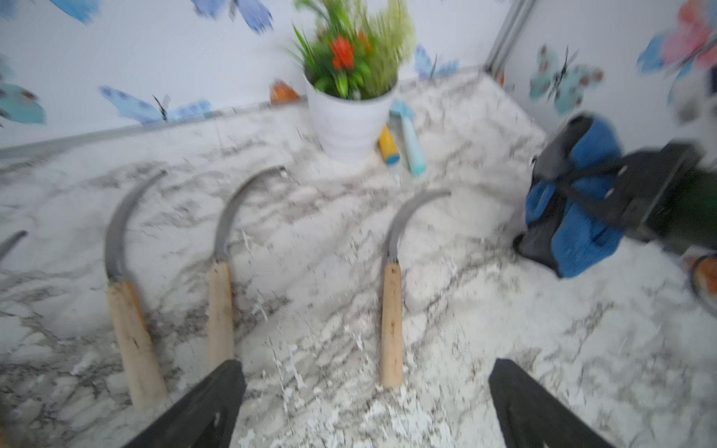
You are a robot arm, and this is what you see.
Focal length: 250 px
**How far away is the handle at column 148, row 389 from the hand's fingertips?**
25.4 centimetres

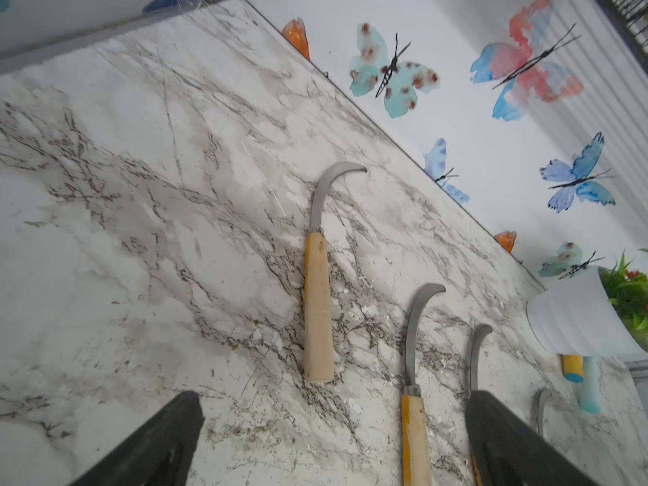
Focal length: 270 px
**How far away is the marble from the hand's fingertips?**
23.6 centimetres

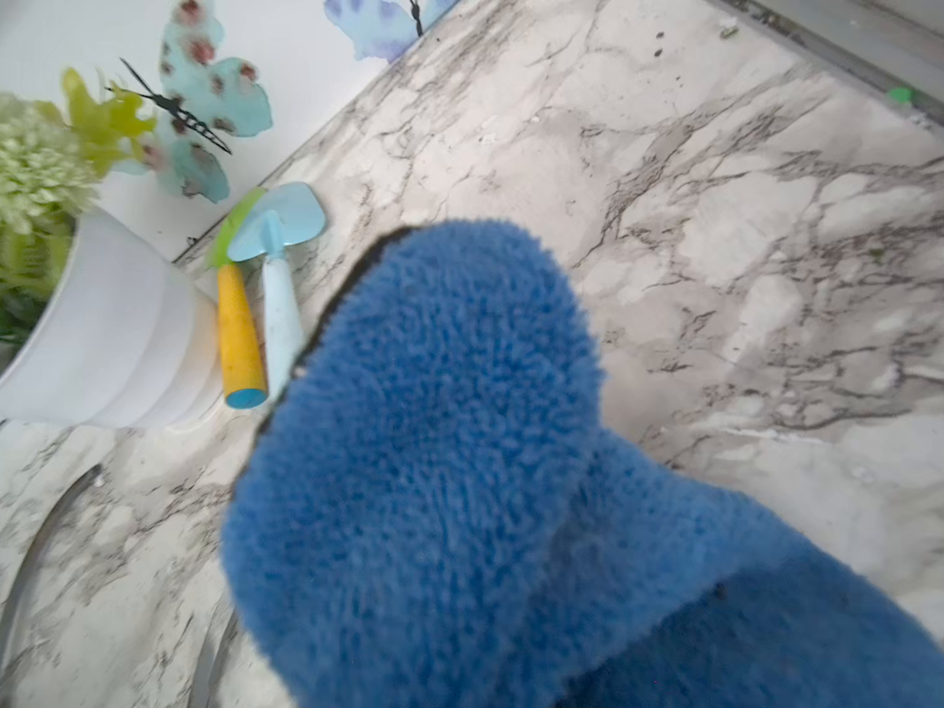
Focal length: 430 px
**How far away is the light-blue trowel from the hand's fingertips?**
27.4 centimetres

